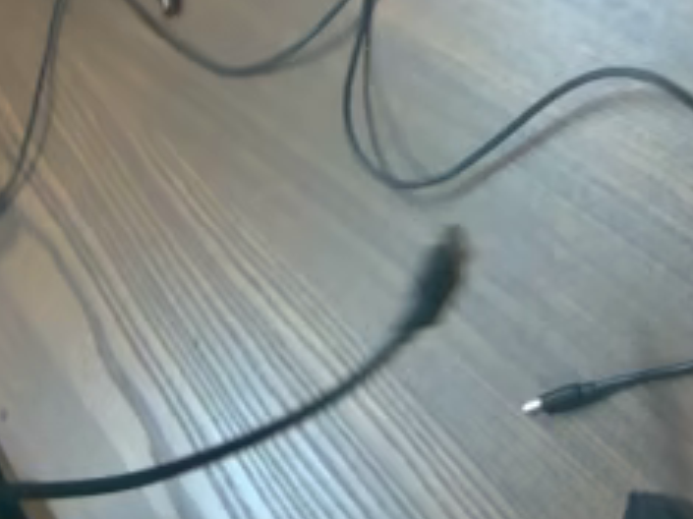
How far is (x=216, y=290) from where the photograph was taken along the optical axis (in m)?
0.495

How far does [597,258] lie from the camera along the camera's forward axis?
375 millimetres

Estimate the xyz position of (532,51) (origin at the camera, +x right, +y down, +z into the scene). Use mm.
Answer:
(77, -87, 403)

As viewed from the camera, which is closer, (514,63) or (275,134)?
(514,63)

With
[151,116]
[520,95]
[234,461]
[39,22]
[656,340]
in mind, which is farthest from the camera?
[39,22]

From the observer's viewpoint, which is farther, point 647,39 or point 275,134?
point 275,134

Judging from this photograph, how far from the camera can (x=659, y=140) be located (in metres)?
0.367

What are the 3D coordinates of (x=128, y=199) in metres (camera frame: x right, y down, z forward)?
(-0.127, -0.035, 0.547)

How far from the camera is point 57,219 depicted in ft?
1.923

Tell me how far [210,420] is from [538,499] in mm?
177

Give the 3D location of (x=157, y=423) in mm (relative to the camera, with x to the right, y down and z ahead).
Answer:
(-101, 86, 507)

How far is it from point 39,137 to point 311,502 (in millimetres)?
315

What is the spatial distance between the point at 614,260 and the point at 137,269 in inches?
10.75

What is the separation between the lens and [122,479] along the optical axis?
51.6 cm

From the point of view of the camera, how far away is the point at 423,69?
43.5 centimetres

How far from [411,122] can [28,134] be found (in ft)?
1.004

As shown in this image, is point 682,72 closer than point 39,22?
Yes

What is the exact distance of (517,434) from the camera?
386 mm

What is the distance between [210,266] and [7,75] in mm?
260

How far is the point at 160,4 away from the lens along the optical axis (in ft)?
1.821

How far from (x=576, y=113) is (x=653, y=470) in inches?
5.42

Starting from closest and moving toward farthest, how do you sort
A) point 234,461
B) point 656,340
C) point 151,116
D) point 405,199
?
point 656,340, point 405,199, point 234,461, point 151,116

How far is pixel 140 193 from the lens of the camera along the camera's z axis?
542 mm
